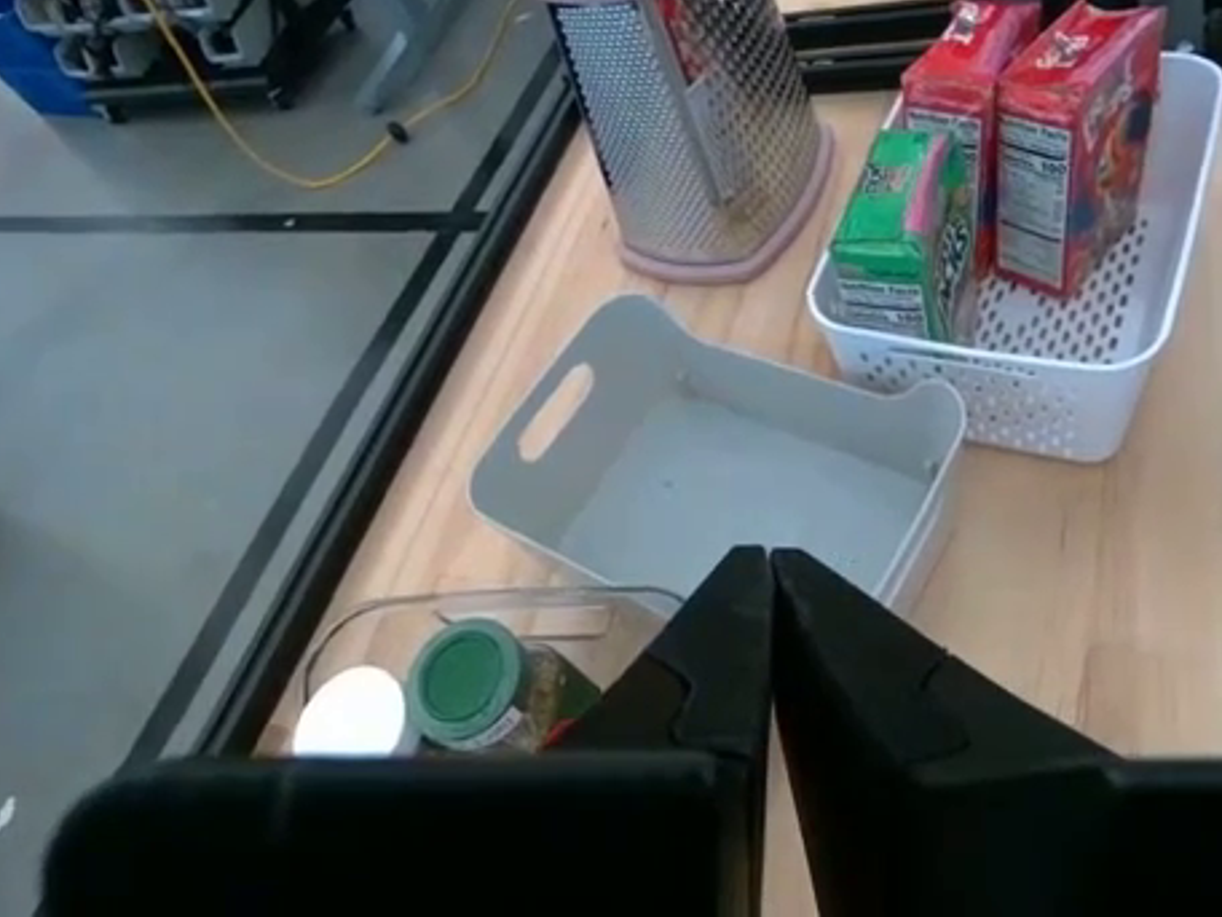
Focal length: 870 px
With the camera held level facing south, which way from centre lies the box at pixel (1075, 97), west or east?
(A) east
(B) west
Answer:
B
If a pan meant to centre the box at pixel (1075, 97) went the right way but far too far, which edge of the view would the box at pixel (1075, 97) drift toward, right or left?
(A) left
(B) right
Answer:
A
